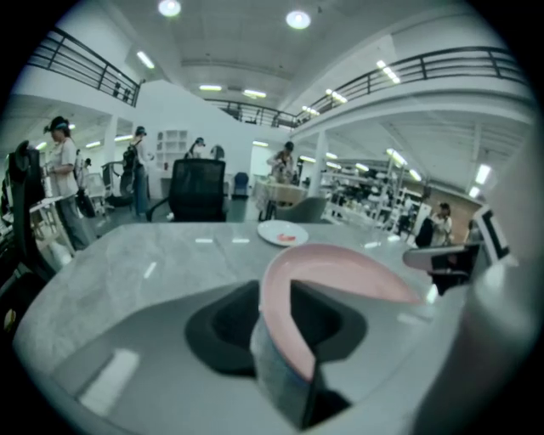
how far away is the surface at (164, 226) from the camera in this shot
Answer in feet. Just the number.
1.0
how far away is the surface at (313, 132) from the camera in this shot
Answer in feet. Just the number.
11.2
how far away is the surface at (286, 123) from the camera in this shot
Answer in feet. Just the number.
15.8
how far away is the surface at (249, 250) from the camera in this shot
Answer in feet. Just the number.
1.0
how far away is the surface at (273, 160) from the camera in this shot
Answer in feet. Just the number.
7.5
how far away is the surface at (170, 235) from the camera in this shot
Answer in feet. Just the number.
0.9
